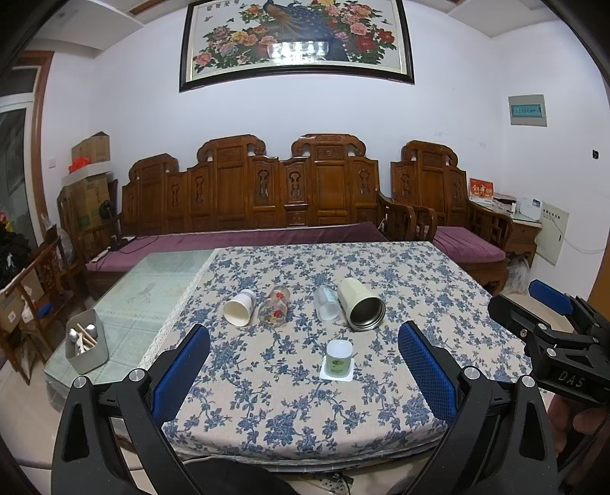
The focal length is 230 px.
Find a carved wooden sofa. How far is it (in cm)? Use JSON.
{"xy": [267, 198], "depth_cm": 157.5}
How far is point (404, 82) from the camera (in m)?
1.288
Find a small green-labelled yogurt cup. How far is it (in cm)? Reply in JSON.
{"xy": [336, 359], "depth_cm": 37.7}
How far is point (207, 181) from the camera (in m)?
1.545
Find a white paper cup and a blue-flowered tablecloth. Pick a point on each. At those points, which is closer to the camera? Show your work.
White paper cup: at (239, 308), depth ≈ 52.5 cm
Blue-flowered tablecloth: at (419, 289), depth ≈ 65.2 cm
Compare the depths: 52.5 < 65.2
Closer: white paper cup
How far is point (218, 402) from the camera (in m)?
0.341
